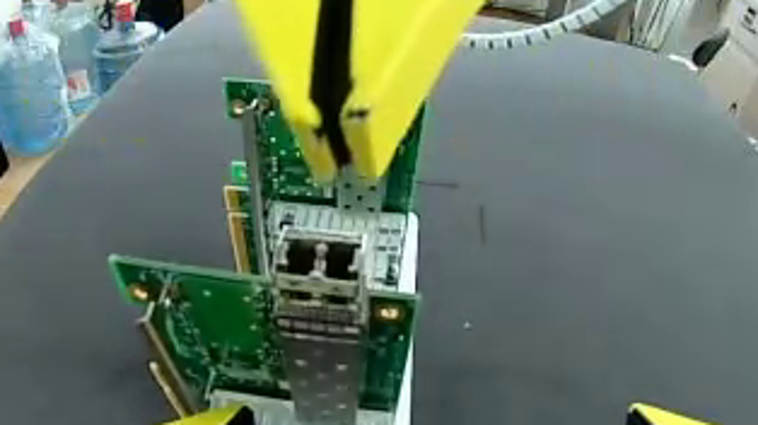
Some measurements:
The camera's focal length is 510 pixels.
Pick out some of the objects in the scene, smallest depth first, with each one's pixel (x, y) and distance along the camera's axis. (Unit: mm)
- green circuit board: [218, 332]; 105 mm
- green circuit board: [286, 175]; 168 mm

